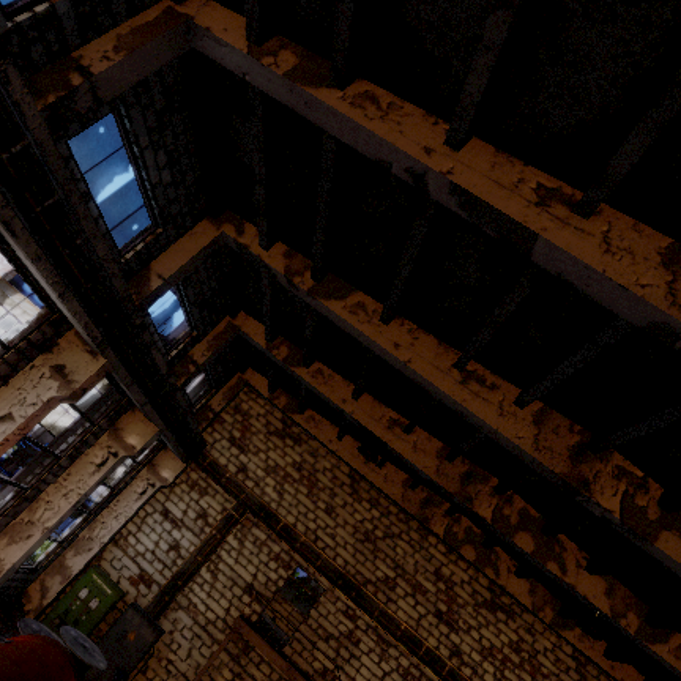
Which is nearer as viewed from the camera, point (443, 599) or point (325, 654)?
point (325, 654)

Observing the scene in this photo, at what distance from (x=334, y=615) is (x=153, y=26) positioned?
633 inches

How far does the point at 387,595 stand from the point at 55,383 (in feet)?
41.0

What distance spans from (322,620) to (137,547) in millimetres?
6411

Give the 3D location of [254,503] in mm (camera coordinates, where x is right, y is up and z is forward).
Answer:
(-2972, -5601, 17064)

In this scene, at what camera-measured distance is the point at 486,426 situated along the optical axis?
9650 millimetres

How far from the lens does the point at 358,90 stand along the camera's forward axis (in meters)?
6.55

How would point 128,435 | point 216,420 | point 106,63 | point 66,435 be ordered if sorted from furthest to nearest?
point 216,420, point 66,435, point 128,435, point 106,63

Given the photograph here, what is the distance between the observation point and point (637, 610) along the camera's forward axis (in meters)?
12.6

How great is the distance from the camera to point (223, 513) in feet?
55.5

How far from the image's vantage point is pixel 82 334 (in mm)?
8785

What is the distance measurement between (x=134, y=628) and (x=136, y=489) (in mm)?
4121

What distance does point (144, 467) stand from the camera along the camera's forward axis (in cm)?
1679

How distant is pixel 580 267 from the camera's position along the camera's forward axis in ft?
18.9

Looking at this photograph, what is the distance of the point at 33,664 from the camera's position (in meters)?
8.05

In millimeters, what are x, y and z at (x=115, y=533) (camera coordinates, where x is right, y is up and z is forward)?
(-7343, -6301, 16020)

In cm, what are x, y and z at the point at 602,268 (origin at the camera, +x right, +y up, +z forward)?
(286, 78, 566)

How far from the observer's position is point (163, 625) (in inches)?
600

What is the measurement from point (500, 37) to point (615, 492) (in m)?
7.83

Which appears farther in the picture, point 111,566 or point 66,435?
point 111,566

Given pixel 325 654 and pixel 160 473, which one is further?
pixel 160 473

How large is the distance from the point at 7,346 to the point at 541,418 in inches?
381

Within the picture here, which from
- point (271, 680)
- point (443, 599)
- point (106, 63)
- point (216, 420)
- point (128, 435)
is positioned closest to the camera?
point (106, 63)
